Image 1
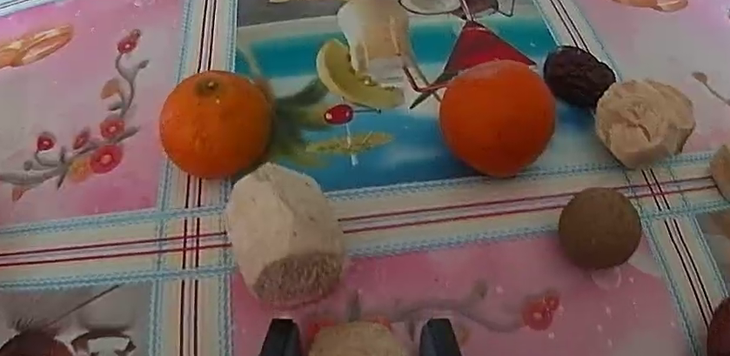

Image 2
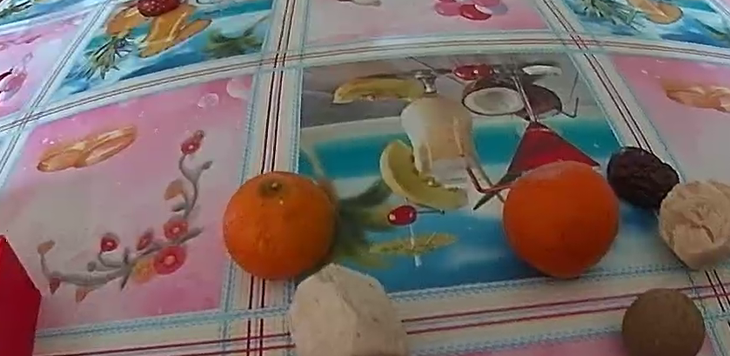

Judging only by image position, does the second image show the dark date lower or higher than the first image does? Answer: lower
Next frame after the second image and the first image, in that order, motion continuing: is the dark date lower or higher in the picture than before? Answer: higher
